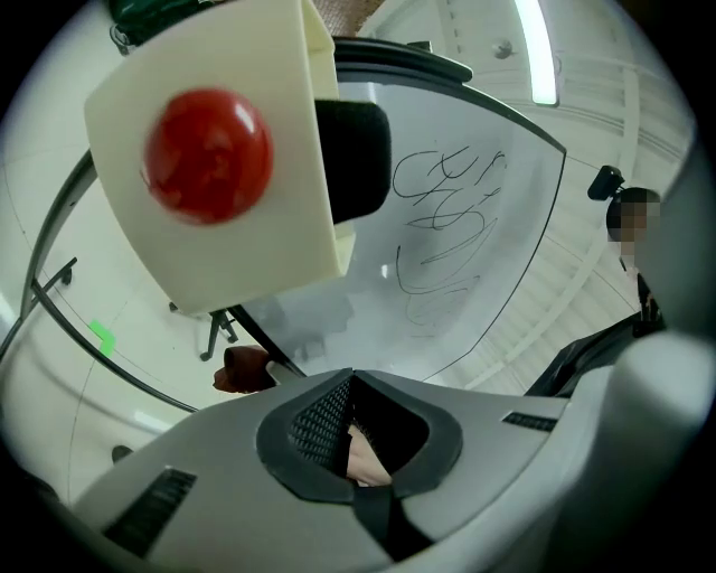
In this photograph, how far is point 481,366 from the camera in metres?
2.310

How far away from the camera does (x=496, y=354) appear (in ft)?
6.455

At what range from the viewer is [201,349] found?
0.834 metres

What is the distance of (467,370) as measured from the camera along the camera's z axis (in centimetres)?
271.4

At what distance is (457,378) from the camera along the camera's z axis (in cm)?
280.3

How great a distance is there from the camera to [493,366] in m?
1.910

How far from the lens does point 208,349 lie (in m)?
0.876
